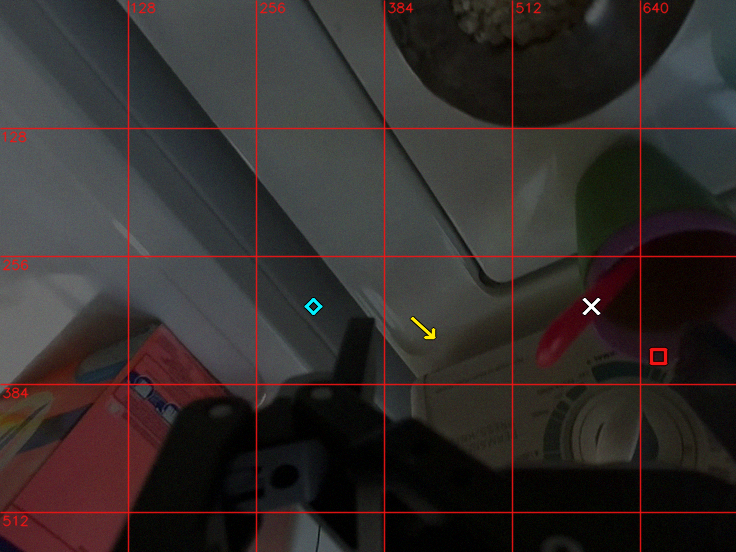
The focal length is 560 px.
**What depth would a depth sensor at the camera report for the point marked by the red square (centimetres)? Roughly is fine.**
25

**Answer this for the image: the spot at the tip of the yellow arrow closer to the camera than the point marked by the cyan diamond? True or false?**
true

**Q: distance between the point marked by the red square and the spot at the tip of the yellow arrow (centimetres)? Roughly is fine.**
17

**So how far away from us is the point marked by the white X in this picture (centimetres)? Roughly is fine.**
22

